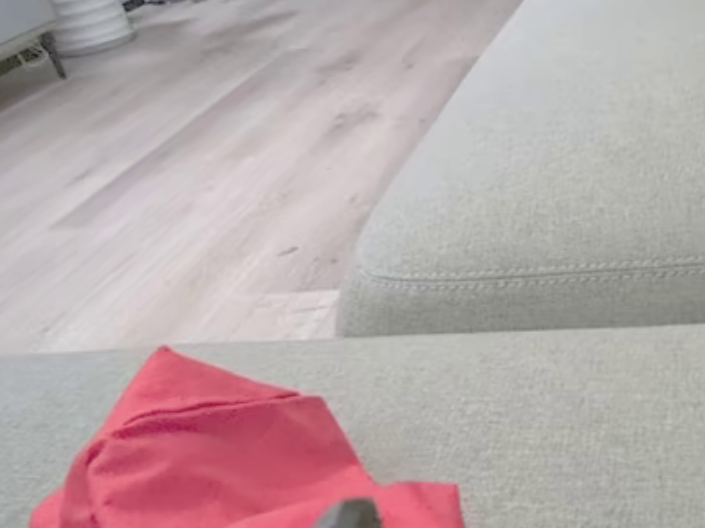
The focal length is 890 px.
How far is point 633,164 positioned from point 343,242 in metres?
0.977

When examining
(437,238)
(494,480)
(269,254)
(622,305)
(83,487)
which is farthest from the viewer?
(269,254)

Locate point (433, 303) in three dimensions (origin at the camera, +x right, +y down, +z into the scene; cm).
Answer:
(5.1, 2.5, 57.9)

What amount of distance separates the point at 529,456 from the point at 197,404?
0.380 feet

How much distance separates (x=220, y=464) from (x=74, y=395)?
21.6 centimetres

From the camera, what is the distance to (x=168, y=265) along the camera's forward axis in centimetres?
162.4

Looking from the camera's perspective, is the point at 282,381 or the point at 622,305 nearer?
the point at 282,381

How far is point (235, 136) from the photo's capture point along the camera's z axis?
2235mm

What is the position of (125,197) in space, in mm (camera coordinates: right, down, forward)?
(-449, -122, 2015)

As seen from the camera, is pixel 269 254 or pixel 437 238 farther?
pixel 269 254

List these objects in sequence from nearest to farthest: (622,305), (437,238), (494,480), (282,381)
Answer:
(494,480)
(282,381)
(622,305)
(437,238)

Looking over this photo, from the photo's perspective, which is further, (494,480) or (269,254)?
(269,254)

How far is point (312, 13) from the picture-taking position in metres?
3.392

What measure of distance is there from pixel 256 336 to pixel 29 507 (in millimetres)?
963

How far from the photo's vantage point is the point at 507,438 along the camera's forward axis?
326 millimetres

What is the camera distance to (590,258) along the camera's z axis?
1.784 ft

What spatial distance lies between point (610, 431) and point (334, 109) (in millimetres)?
1994

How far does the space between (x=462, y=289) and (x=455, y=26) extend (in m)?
2.318

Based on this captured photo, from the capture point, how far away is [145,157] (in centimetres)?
222.8

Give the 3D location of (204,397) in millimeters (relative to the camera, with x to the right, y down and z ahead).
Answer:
(-45, 41, 285)

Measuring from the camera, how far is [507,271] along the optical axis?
1.849 feet

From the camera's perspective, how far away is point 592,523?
10.59 inches

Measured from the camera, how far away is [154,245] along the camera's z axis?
5.681 feet
